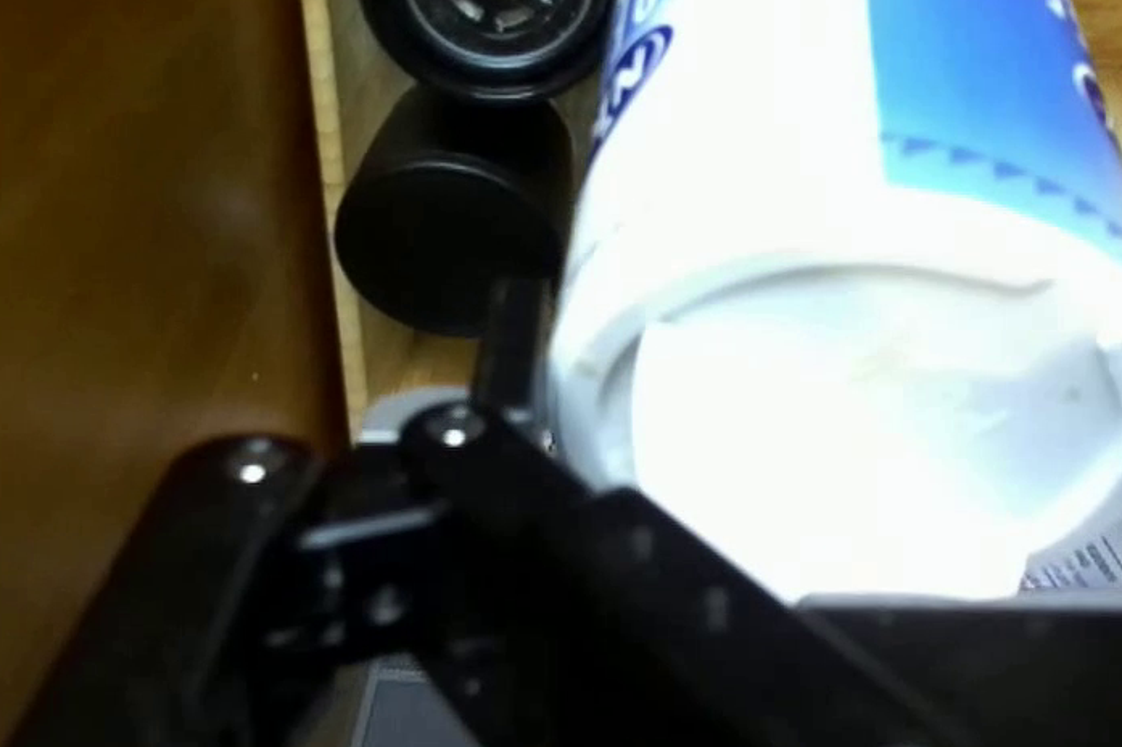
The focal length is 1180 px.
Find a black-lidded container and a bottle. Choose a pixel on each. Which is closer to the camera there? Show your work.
Black-lidded container: at (451, 219), depth ≈ 28.6 cm
Bottle: at (866, 348), depth ≈ 13.3 cm
Depths: 13.3 < 28.6
Answer: bottle
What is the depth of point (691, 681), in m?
0.080
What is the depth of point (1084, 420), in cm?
13.8
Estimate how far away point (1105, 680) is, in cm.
8.9
